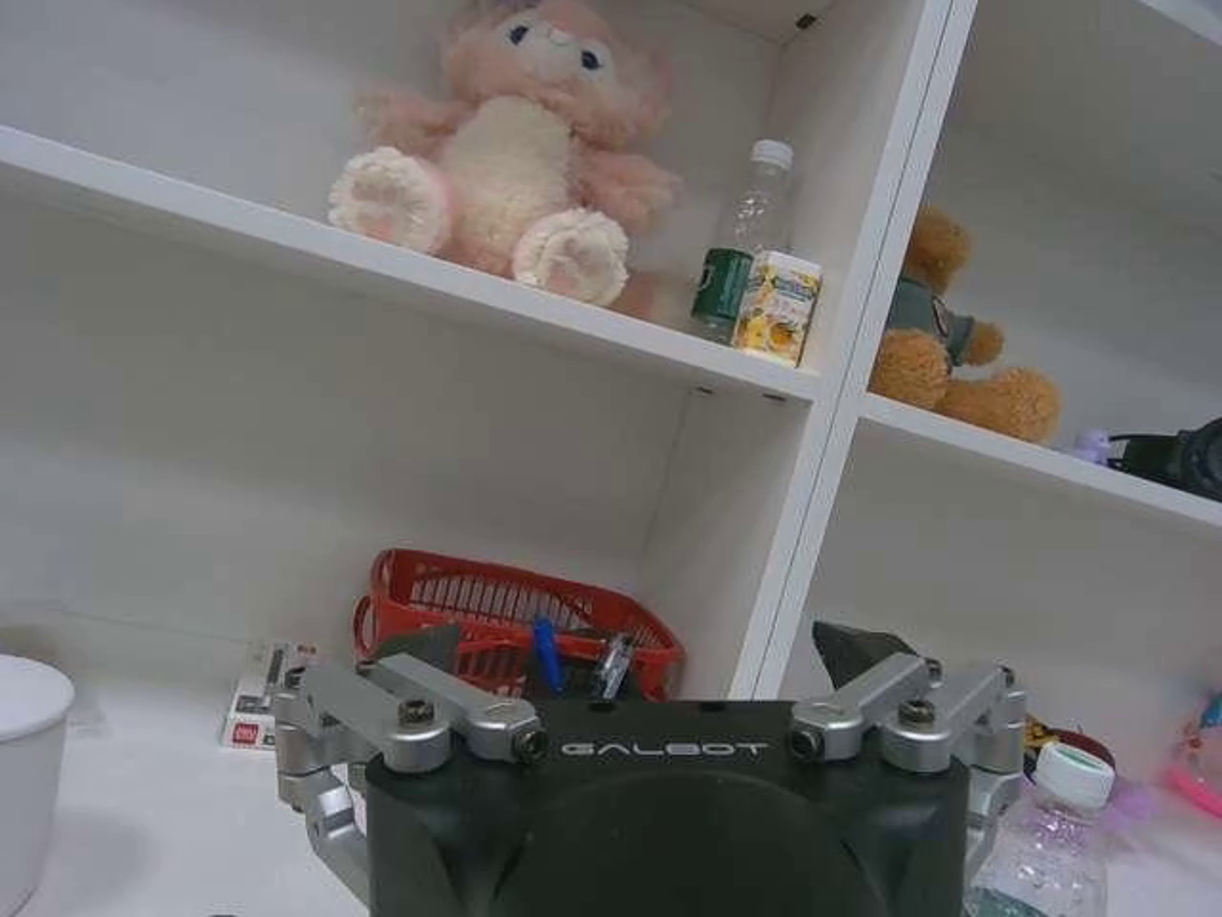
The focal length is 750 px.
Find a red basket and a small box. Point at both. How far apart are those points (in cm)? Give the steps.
Red basket: at (417, 591), depth ≈ 68.6 cm
Small box: at (783, 285), depth ≈ 53.1 cm
Gap in the image plane ≈ 38.5 cm
Depth gap = 68.6 - 53.1 = 15.5 cm
Distance = sqrt(gap in the image plane^2 + depth gap^2) = sqrt(38.5^2 + 15.5^2) = 41.5 cm
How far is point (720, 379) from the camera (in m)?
0.529
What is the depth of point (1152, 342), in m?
0.878
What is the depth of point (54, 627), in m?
0.594
